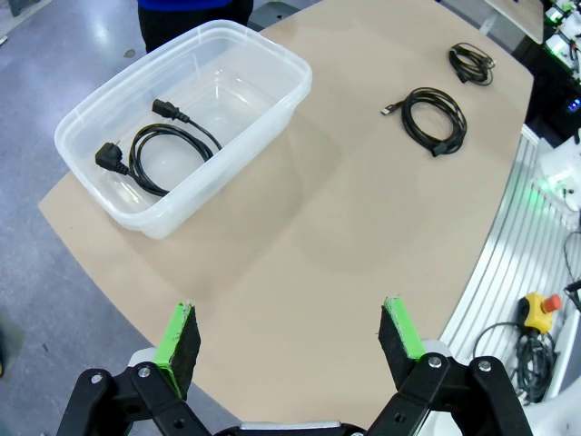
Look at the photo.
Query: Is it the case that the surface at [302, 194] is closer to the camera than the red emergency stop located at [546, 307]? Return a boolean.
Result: True
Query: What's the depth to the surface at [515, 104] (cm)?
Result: It's roughly 68.7cm from the lens.
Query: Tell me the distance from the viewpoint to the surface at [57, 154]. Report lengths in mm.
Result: Approximately 1386mm.
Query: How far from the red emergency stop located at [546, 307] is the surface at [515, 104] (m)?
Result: Roughly 0.519m in a straight line.
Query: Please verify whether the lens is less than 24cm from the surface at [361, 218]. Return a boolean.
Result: False
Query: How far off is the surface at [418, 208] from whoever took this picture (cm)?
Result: Maybe 50.9cm.
